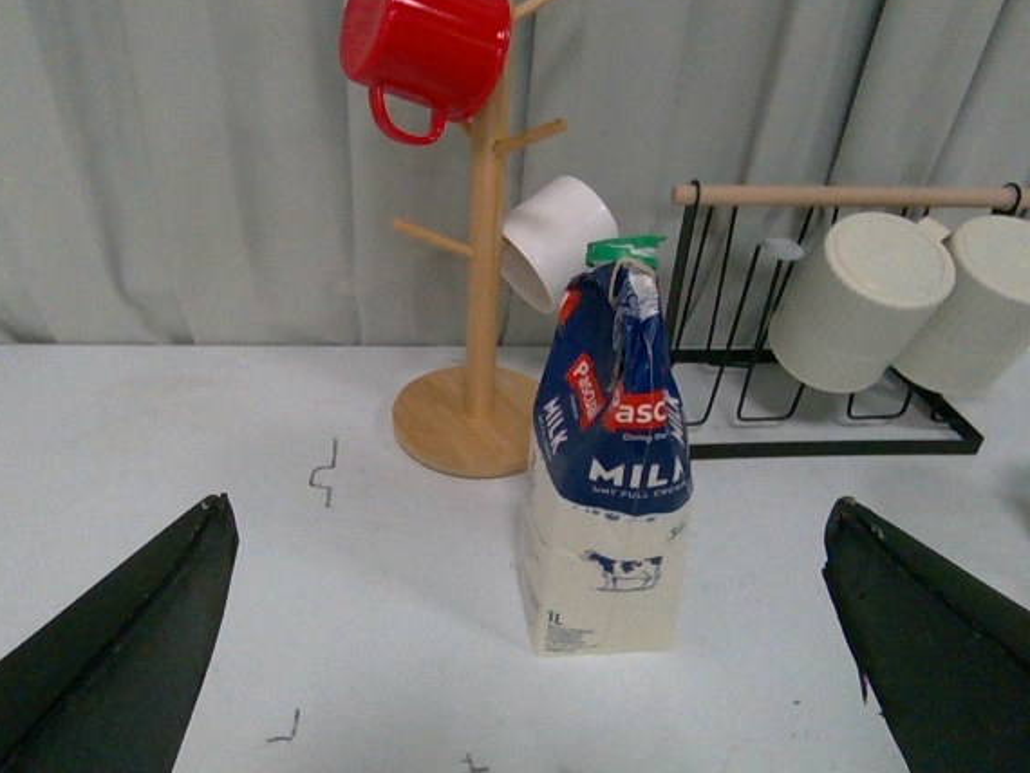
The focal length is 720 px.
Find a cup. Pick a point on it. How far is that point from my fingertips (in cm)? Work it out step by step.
Where the fingertips would meet: pixel (515, 503), depth ≈ 10.2 cm
Cup: pixel (425, 33), depth ≈ 36.0 cm
Forward = object depth - fingertip depth = 36.0 - 10.2 = 25.8 cm
Right of the fingertips ≈ -2.2 cm
Down from the fingertips ≈ -18.0 cm
Distance = √(forward² + right² + down²) = √(25.8² + (-2.2)² + (-18.0)²) = 31.5 cm
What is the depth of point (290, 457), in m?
0.510
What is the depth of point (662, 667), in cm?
36.9
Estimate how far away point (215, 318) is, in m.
0.612
